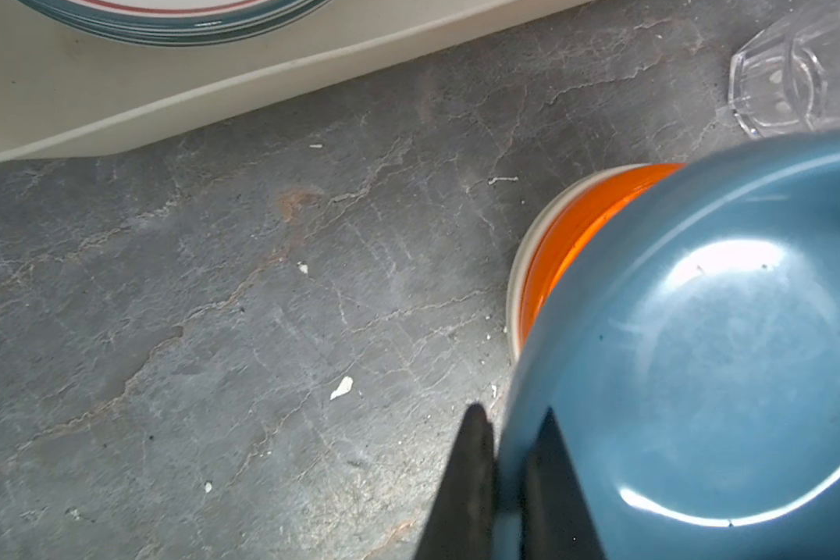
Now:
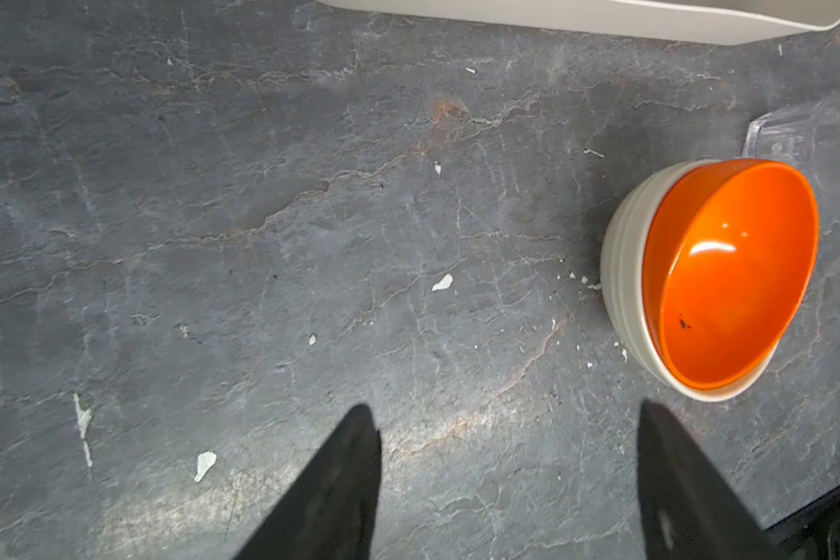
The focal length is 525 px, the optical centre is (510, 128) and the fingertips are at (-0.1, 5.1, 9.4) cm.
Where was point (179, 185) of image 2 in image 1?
[30, 381]
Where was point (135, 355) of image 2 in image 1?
[35, 549]
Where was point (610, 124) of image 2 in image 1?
[518, 137]
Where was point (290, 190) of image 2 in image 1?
[142, 348]
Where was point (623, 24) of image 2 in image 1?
[489, 24]
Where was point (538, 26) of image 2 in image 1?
[381, 68]
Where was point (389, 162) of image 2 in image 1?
[245, 282]
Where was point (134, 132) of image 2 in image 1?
out of view
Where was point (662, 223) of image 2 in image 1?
[531, 281]
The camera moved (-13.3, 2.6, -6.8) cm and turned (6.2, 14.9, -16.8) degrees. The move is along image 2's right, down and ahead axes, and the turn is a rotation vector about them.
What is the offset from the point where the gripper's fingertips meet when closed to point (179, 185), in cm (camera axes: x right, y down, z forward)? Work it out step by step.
Match in image 1: (30, 381)
Lens distortion: small
With the camera's turn undone = (30, 381) rotated by (-6.2, -14.9, 16.8) degrees = (-458, 325)
Shift in x = -458 - 179 = -637 px
Pixels from centre = -458 - 510 = -968 px
Depth = (focal length * move right - pixels from centre * move ahead) / shift = (525 * (-13.3) - (-968) * (-6.8)) / (-637) = (-6982.5 - 6582.4) / (-637) = -13564.9 / (-637) = 21.3 cm
Right of the camera = (x - centre x) * depth / focal length = (179 - 510) * 21.3 / 525 = -13.4 cm
Down from the camera = (y - centre y) * depth / focal length = (185 - 128) * 21.3 / 525 = 2.3 cm
From the fingertips = (right, down, depth) - fingertips = (-13.4, 2.3, 21.3) - (-0.1, 5.1, 9.4) = (-13.3, -2.8, 11.9) cm
If I closed now, would that point be between the fingertips? no
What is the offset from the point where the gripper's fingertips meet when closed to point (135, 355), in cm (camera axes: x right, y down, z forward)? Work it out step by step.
Match in image 1: (35, 549)
Lens distortion: small
With the camera's turn undone = (35, 549) rotated by (-6.2, -14.9, 16.8) degrees = (-589, 594)
Shift in x = -589 - 135 = -724 px
Pixels from centre = -589 - 510 = -1099 px
Depth = (focal length * move right - pixels from centre * move ahead) / shift = (525 * (-13.3) - (-1099) * (-6.8)) / (-724) = (-6982.5 - 7473.2) / (-724) = -14455.7 / (-724) = 20.0 cm
Right of the camera ~ -14.4 cm
Down from the camera ~ 8.0 cm
From the fingertips = (right, down, depth) - fingertips = (-14.4, 8.0, 20.0) - (-0.1, 5.1, 9.4) = (-14.3, 2.9, 10.6) cm
If I closed now, would that point be between the fingertips? no
